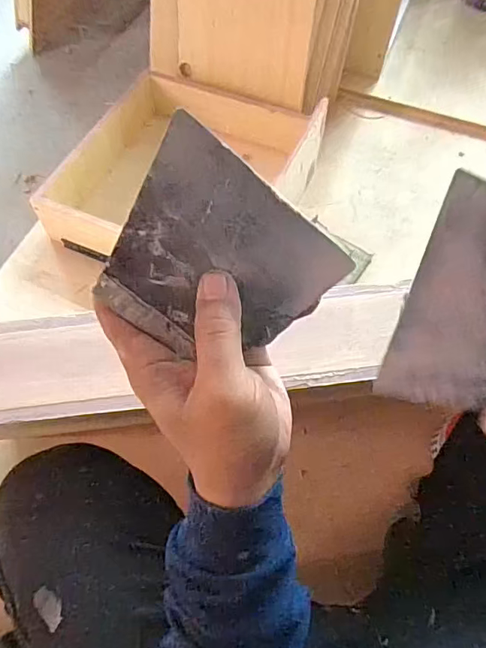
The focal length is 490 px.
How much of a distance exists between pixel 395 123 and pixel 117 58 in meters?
0.81

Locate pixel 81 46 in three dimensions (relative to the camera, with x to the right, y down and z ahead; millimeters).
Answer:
(-448, -771, 1352)

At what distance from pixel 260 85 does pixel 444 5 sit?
0.75 m

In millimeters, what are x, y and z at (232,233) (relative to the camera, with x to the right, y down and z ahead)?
(-5, -45, 246)

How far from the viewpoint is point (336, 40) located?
1.07m

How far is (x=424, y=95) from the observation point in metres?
1.27

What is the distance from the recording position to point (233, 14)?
3.417 ft

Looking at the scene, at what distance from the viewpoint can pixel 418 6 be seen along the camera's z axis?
4.683ft

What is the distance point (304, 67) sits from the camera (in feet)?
3.43

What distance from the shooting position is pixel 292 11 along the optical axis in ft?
3.22

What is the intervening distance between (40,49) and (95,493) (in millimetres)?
1318

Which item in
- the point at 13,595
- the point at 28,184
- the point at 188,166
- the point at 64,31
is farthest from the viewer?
the point at 64,31

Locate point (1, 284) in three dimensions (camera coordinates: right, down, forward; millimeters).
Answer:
(-519, -86, 1051)

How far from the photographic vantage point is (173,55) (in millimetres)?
1146

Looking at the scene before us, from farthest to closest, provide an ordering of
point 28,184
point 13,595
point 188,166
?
point 28,184, point 13,595, point 188,166

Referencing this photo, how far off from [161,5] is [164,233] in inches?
43.81

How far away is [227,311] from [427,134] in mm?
1185

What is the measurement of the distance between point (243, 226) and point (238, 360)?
2.65 inches

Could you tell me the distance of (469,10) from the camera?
4.719 feet

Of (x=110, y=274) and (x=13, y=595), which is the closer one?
(x=110, y=274)

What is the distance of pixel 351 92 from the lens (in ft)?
4.13

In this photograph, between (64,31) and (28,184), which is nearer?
(28,184)
